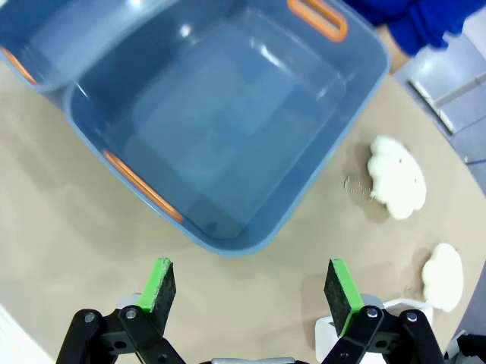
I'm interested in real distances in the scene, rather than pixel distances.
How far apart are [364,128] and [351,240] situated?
0.140m

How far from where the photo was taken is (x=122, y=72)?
235 millimetres

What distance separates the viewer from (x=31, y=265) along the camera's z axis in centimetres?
23.9

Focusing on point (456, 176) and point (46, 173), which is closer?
point (46, 173)

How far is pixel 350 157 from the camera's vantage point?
311mm

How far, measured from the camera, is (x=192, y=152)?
275 millimetres

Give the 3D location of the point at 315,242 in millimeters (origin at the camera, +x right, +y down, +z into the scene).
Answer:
(78, 61, 293)

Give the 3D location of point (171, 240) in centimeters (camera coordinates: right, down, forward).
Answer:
(-7.3, 5.4, 27.0)

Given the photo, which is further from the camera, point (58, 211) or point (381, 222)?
point (381, 222)

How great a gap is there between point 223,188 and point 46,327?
0.270 metres

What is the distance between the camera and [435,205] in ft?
1.074

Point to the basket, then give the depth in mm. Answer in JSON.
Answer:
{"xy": [213, 128], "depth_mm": 281}

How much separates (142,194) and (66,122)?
0.177m

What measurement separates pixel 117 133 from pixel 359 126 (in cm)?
28.3

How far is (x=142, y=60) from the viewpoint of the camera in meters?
0.248

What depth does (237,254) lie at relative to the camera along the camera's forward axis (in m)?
0.185

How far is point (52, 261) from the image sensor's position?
245 millimetres

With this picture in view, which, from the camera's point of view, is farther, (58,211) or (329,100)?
(329,100)
